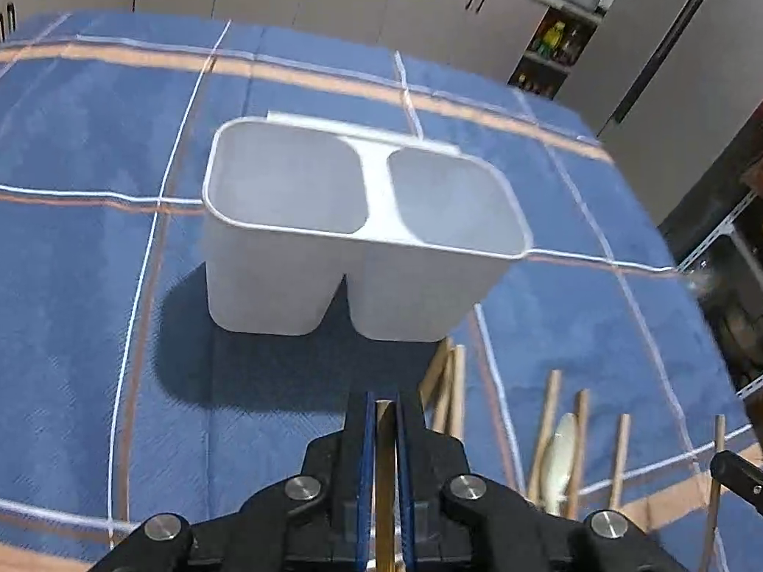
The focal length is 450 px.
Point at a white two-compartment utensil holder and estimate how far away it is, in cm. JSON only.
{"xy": [363, 225], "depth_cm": 18.7}
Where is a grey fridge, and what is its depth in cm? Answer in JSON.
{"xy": [705, 34], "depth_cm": 109.0}
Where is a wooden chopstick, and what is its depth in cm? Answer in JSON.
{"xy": [385, 527], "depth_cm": 10.8}
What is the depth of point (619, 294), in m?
0.379
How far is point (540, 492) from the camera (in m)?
0.231
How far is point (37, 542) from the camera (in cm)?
13.1
